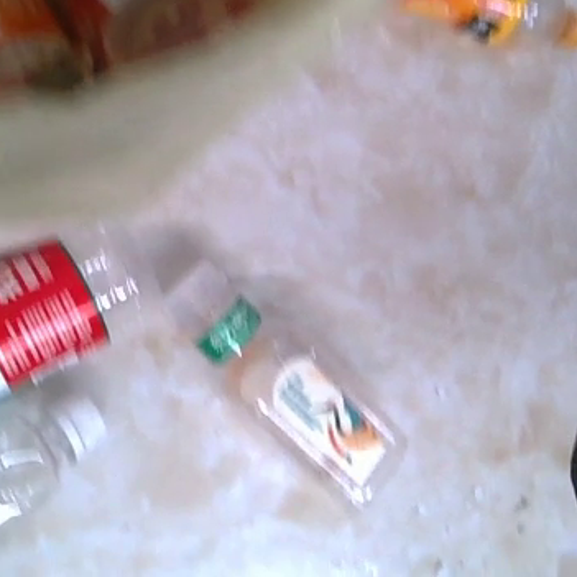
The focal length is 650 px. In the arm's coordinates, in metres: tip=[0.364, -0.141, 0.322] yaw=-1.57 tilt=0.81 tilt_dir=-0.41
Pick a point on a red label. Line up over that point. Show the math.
Red label: at (38, 318)
Where the gripper would land: (62, 384)
Gap right in the image ≈ -0.020 m
Gap up in the image ≈ 0.032 m
Image right, in the arm's axes = (cos(yaw), sin(yaw)) = (cos(-1.57), sin(-1.57)) = (0.001, -1.000)
Image up, in the arm's axes = (-sin(yaw), cos(yaw)) = (1.000, 0.001)
Move = gap right · image right + gap up · image up = -0.020 · (0.001, -1.000) + 0.032 · (1.000, 0.001) = (0.032, 0.020) m
Goal = tip + move = (0.364, -0.141) + (0.032, 0.020) = (0.396, -0.121) m
Length of the move = √(0.032² + 0.020²) = 0.038 m
Lined up before the move (within 0.02 m)? 0.038 ≥ 0.02, so no
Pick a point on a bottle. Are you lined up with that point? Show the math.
Bottle: at (293, 385)
Where the gripper would land: (62, 384)
Gap right in the image ≈ 0.117 m
Gap up in the image ≈ 0.001 m
Image right, in the arm's axes = (cos(yaw), sin(yaw)) = (cos(-1.57), sin(-1.57)) = (0.001, -1.000)
Image up, in the arm's axes = (-sin(yaw), cos(yaw)) = (1.000, 0.001)
Move = gap right · image right + gap up · image up = 0.117 · (0.001, -1.000) + 0.001 · (1.000, 0.001) = (0.001, -0.117) m
Goal = tip + move = (0.364, -0.141) + (0.001, -0.117) = (0.365, -0.258) m
Length of the move = √(0.001² + (-0.117)²) = 0.117 m
Lined up (within 0.02 m)? 0.117 ≥ 0.02, so no
